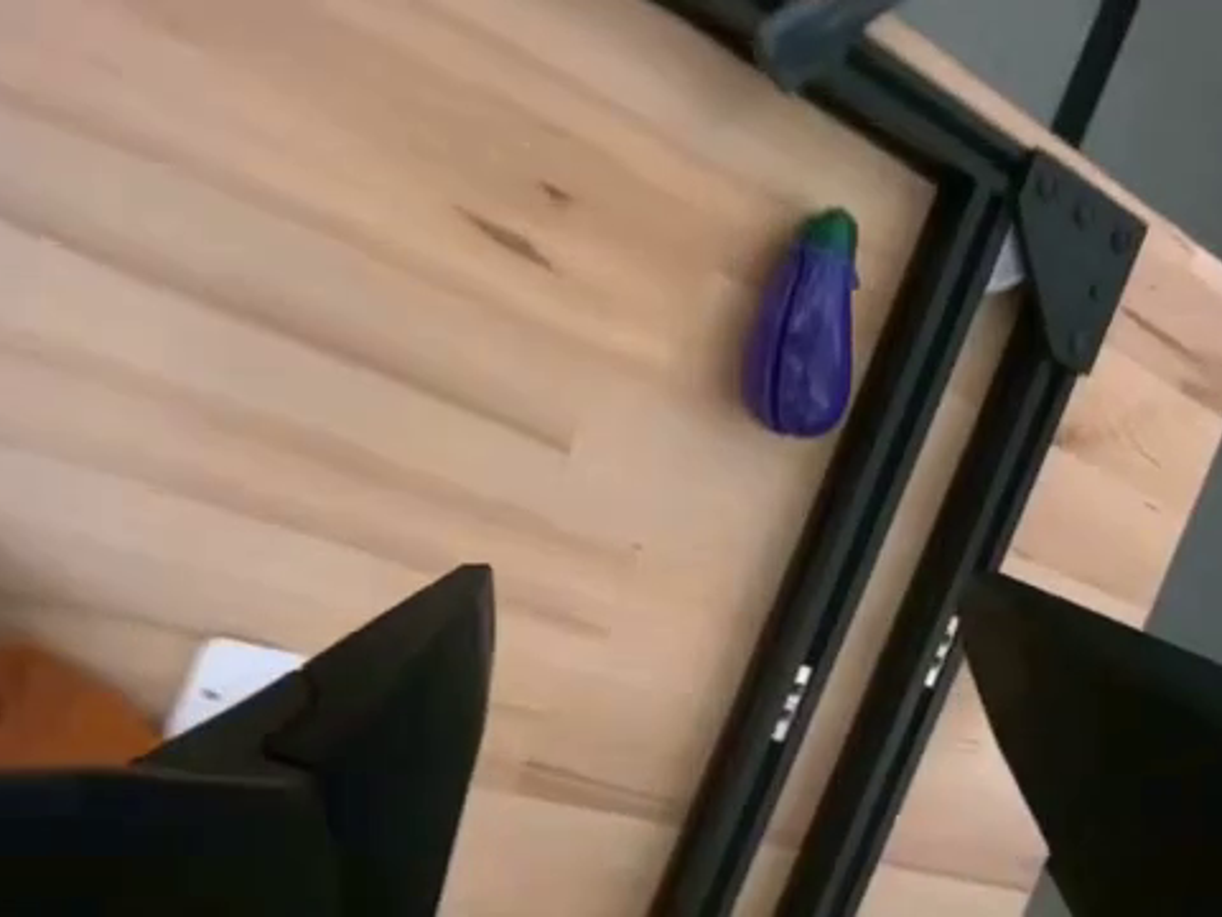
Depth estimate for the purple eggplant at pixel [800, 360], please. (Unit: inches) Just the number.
10.4
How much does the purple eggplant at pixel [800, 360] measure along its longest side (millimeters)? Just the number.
71
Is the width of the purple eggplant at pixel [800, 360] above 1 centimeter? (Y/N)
Y
